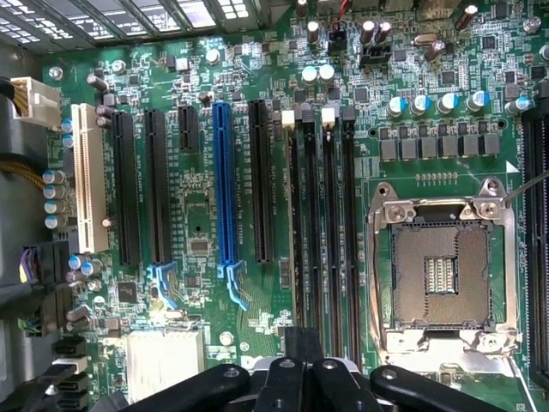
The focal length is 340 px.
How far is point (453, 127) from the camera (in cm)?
18.0
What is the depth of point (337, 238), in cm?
18.8
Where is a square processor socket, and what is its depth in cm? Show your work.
Position in the image: (441, 261)
Edge pixels: (441, 223), (441, 328)
Span in the image = 328 − 223 = 105 px
Actual span ≈ 5.7 cm
Distance = focal length × actual span / span in the image = 340 × 5.7 / 105 = 18.5 cm
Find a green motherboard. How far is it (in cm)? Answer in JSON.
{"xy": [347, 145], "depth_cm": 18.4}
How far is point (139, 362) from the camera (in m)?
0.20
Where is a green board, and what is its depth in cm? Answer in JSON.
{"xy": [262, 63], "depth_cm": 19.3}
